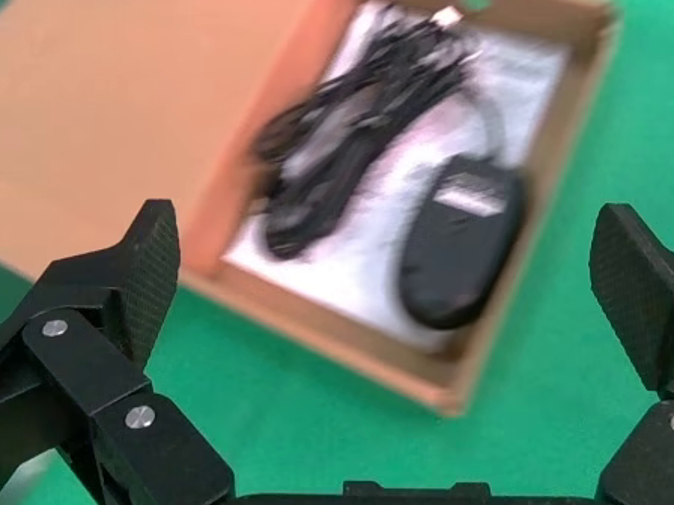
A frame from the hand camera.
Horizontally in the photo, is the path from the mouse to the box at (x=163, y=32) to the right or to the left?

left

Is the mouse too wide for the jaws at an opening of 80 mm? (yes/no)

no

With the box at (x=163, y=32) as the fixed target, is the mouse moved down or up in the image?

up

